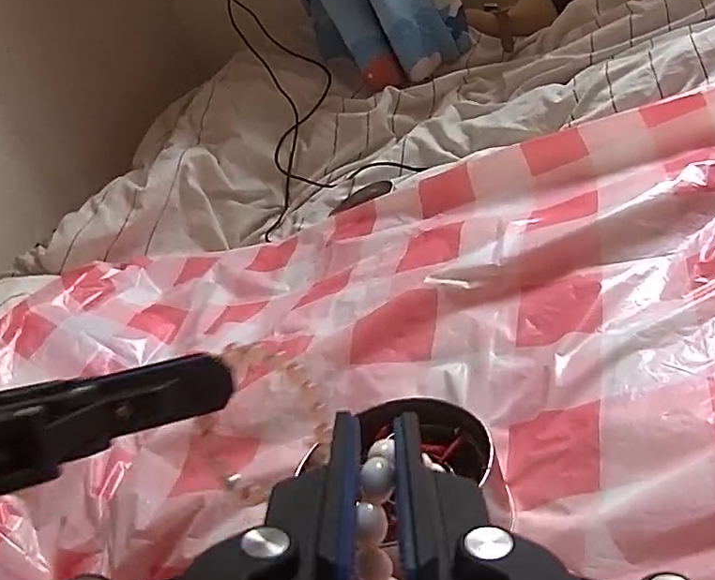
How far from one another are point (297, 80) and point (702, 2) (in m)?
0.614

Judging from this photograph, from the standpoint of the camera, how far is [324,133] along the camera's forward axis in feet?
2.725

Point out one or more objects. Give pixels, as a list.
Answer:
- pink bead bracelet [295, 391]

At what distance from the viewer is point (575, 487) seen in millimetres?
241

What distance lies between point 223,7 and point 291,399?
1041mm

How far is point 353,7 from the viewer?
0.802 m

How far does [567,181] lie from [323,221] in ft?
0.950

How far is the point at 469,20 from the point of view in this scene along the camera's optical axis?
849mm

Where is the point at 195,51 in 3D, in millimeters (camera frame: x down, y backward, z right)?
(-543, -1199, -371)

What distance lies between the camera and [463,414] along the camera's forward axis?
0.271 meters

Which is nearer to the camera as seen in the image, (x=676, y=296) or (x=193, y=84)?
(x=676, y=296)

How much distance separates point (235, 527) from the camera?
0.316m

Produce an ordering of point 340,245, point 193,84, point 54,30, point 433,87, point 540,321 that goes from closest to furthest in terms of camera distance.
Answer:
point 540,321 < point 340,245 < point 433,87 < point 54,30 < point 193,84

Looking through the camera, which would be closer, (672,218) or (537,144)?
(672,218)

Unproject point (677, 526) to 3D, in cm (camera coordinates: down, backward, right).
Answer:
(8.8, -17.7, 11.8)

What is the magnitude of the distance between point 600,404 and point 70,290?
0.563m

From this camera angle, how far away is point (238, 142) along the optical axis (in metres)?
0.833

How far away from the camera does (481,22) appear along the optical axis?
839 mm
